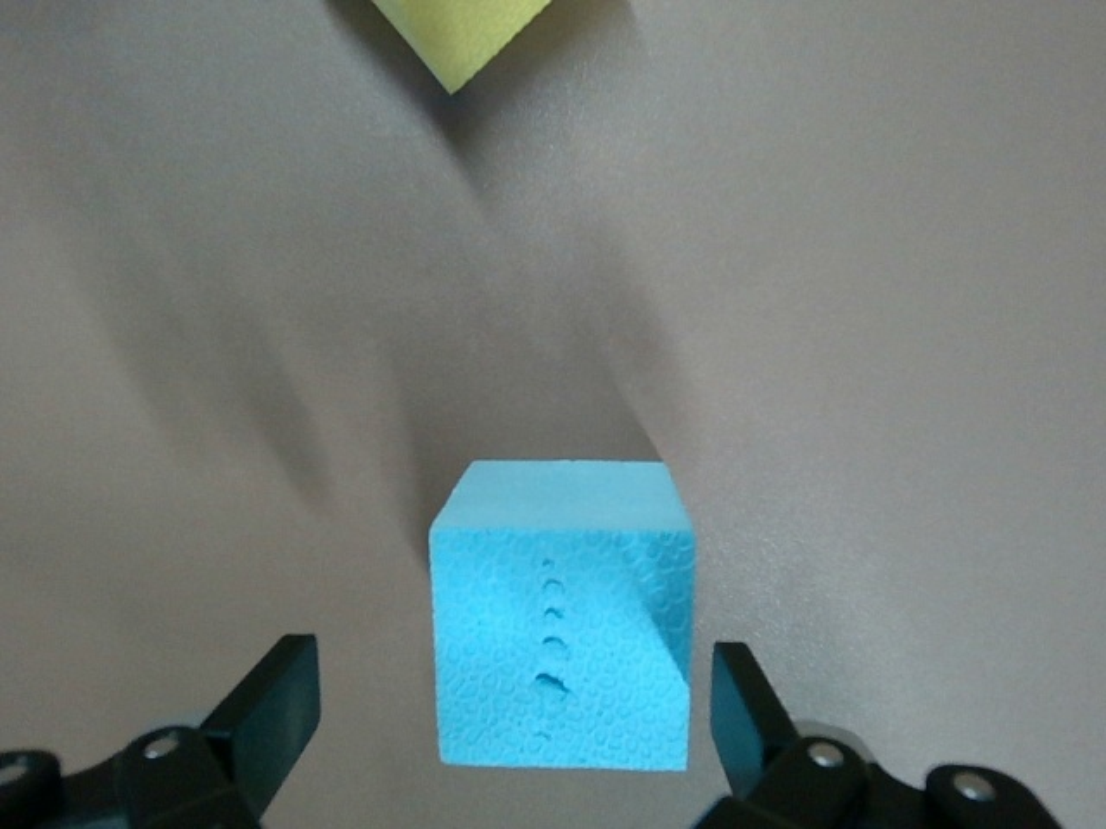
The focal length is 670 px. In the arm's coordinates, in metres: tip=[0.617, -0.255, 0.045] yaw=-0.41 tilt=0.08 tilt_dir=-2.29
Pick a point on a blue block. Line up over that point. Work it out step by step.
Blue block: pixel (562, 560)
Spot straight below the gripper: (516, 675)
Error right in the picture ≈ 0.011 m
Error up in the picture ≈ 0.034 m
Picture right, in the arm's axes = (cos(yaw), sin(yaw)) = (cos(-0.41), sin(-0.41)) = (0.917, -0.399)
Picture up, in the arm's axes = (-sin(yaw), cos(yaw)) = (0.399, 0.917)
Move = error right · picture right + error up · picture up = 0.011 · (0.917, -0.399) + 0.034 · (0.399, 0.917) = (0.024, 0.027) m
New position = tip + move = (0.617, -0.255) + (0.024, 0.027) = (0.641, -0.228) m
Length of the move = √(0.024² + 0.027²) = 0.036 m
Lined up to begin with (within 0.02 m)? 0.036 ≥ 0.02, so no
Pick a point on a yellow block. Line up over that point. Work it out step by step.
Yellow block: pixel (455, 35)
Spot straight below the gripper: (516, 675)
Error right in the picture ≈ -0.012 m
Error up in the picture ≈ 0.154 m
Picture right, in the arm's axes = (cos(yaw), sin(yaw)) = (cos(-0.41), sin(-0.41)) = (0.917, -0.399)
Picture up, in the arm's axes = (-sin(yaw), cos(yaw)) = (0.399, 0.917)
Move = error right · picture right + error up · picture up = -0.012 · (0.917, -0.399) + 0.154 · (0.399, 0.917) = (0.050, 0.146) m
New position = tip + move = (0.617, -0.255) + (0.050, 0.146) = (0.667, -0.109) m
Length of the move = √(0.050² + 0.146²) = 0.154 m
Lined up to begin with (within 0.02 m)? 0.154 ≥ 0.02, so no
